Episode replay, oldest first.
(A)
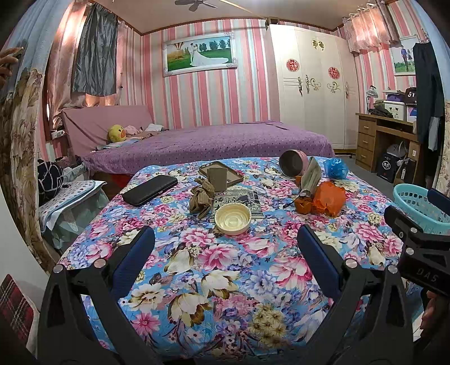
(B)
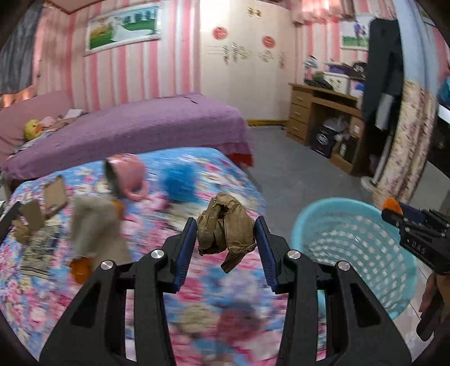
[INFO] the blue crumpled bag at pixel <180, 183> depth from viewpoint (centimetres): 25.0
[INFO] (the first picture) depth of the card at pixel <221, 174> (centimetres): 39.9
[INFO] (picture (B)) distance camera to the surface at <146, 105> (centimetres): 150.7
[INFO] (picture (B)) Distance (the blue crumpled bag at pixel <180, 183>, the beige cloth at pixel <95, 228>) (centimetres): 13.7
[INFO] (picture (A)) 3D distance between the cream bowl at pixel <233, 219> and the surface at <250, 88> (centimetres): 297.2
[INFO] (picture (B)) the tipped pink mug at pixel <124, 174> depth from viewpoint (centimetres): 26.1
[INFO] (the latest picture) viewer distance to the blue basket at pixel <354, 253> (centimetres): 28.0
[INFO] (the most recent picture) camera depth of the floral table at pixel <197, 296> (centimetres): 14.9
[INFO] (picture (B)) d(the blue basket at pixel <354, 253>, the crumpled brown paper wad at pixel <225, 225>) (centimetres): 35.8
